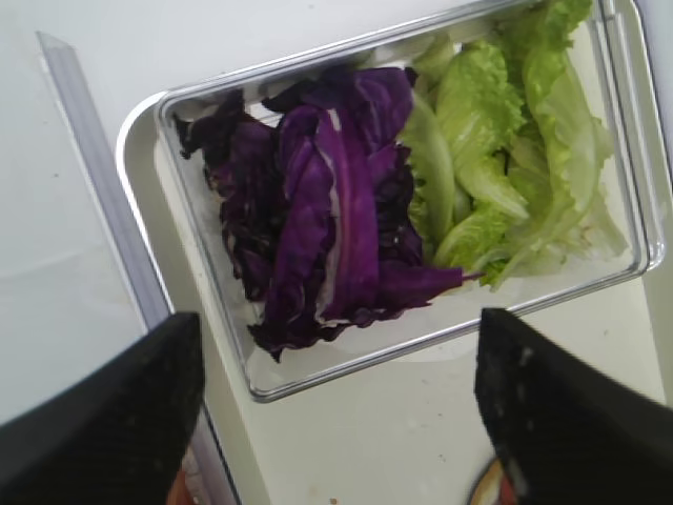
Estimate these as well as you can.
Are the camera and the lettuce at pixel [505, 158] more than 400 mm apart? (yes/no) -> No
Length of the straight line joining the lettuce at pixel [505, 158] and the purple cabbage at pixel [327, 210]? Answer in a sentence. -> A string stretched from the lettuce at pixel [505, 158] to the purple cabbage at pixel [327, 210] would measure 87 mm.
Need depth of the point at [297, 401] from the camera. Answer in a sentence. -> Looking through the camera, the point at [297, 401] is about 276 mm away.
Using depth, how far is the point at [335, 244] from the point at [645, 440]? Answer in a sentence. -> The actual distance between the point at [335, 244] and the point at [645, 440] is close to 170 mm.
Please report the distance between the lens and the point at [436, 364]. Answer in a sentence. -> The estimated depth of the point at [436, 364] from the camera is 282 mm.
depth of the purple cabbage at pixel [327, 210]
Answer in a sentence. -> The distance between the camera and the purple cabbage at pixel [327, 210] comes out to 229 mm.
